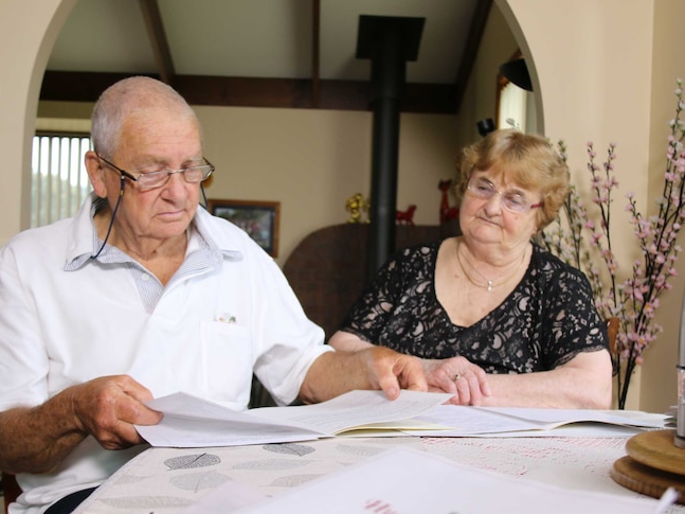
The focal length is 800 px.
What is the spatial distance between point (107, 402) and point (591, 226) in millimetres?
2023

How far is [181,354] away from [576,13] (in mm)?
2052

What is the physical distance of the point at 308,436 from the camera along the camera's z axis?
0.98m

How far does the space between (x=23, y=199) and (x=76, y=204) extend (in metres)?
5.18

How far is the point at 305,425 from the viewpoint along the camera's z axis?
98cm

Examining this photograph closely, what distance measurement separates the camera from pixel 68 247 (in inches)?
54.5

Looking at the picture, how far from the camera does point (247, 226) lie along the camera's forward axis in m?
7.05

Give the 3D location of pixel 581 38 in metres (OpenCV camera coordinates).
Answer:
(0.84, -0.76, 2.79)

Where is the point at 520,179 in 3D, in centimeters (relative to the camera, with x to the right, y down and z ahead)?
(44, -19, 199)

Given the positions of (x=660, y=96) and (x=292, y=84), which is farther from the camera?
(x=292, y=84)

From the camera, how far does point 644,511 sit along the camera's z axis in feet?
1.66

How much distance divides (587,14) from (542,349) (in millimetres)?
1433

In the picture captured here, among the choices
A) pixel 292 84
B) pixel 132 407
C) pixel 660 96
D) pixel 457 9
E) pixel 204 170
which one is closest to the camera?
pixel 132 407

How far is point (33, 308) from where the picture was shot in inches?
52.0

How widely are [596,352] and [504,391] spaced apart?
34 centimetres

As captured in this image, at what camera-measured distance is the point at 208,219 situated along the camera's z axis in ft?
5.15

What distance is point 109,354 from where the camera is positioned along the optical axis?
134cm

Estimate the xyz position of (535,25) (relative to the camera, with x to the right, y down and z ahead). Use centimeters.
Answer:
(68, -81, 282)

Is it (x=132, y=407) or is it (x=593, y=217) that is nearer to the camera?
(x=132, y=407)

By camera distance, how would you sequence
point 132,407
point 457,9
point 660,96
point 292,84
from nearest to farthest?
point 132,407
point 660,96
point 457,9
point 292,84

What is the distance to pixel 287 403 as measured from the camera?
1576 mm

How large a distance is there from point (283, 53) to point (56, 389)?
18.5ft

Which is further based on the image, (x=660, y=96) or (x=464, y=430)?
(x=660, y=96)
